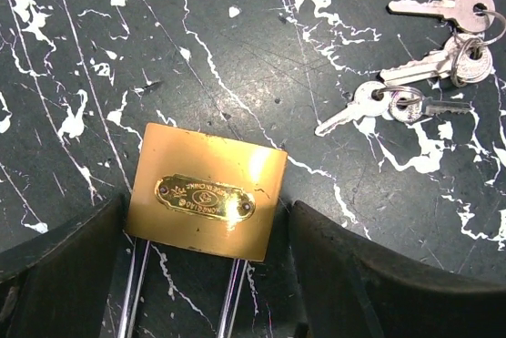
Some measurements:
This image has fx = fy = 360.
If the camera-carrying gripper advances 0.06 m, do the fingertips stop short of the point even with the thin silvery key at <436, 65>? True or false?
False
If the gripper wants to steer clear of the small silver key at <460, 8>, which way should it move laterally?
left
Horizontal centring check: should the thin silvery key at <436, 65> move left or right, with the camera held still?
left
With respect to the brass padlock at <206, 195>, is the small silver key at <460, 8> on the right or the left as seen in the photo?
right
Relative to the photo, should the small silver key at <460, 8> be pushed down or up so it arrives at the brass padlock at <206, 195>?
down
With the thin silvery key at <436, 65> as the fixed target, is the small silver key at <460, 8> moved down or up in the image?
down
